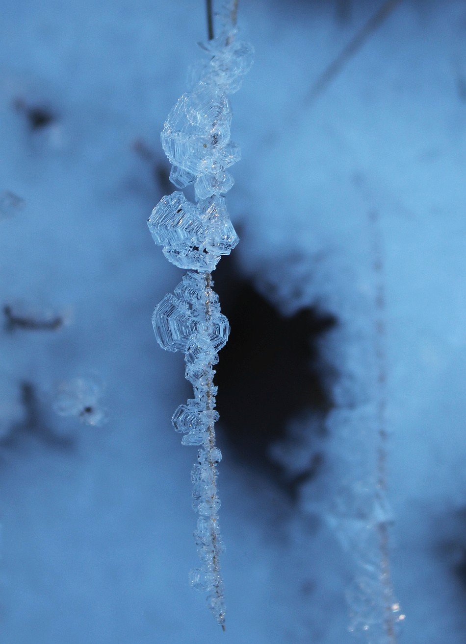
how far is the hexagonal ice crystal at (173, 324) from the thin wire-like stem at (213, 443) in real life
roughly 15 mm
Give me the depth of the frost-covered twig at (381, 424).
roughly 131 mm
distance camera the thin wire-like stem at (213, 443)
roughly 107 mm
